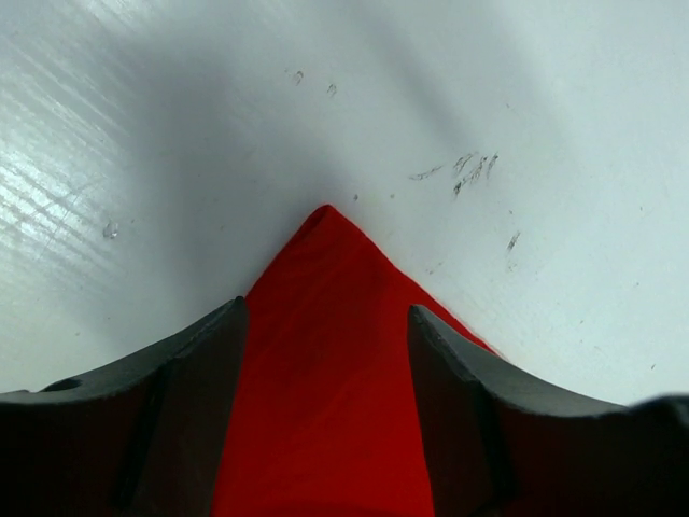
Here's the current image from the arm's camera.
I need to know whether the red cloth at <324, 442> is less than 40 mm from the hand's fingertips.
No
